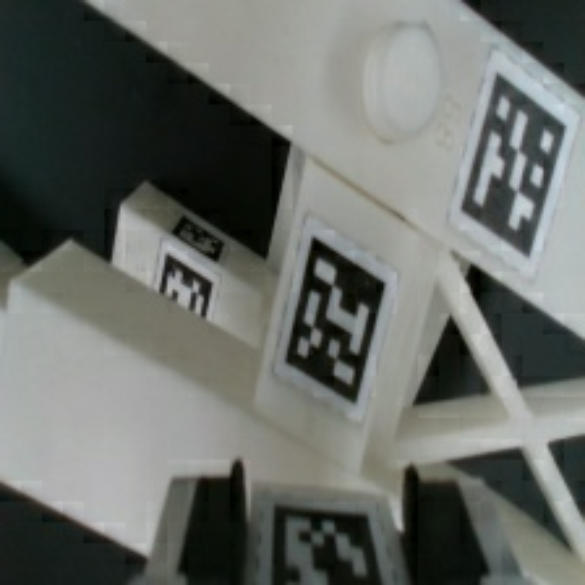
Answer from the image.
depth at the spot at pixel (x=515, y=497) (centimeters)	22.6
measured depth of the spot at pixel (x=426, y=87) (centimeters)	8.4
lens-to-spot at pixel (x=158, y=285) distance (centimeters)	17.7
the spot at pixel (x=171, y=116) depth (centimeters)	19.3
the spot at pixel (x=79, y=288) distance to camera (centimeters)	11.1
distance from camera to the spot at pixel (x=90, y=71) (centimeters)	18.8
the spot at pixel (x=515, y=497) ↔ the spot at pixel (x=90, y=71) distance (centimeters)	24.8
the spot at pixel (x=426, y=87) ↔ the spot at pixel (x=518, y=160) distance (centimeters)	3.6
